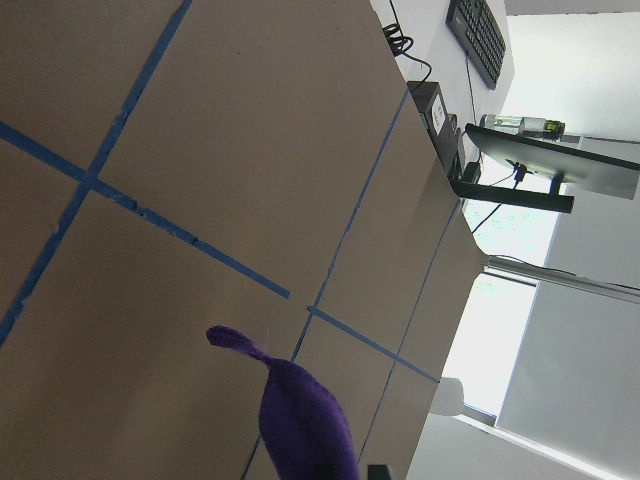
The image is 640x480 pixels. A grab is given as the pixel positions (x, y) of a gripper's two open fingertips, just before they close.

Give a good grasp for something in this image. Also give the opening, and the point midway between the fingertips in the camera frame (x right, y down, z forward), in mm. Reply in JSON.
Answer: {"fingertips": [[223, 355], [235, 318]], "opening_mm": 41, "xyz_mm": [-99, 102, 504]}

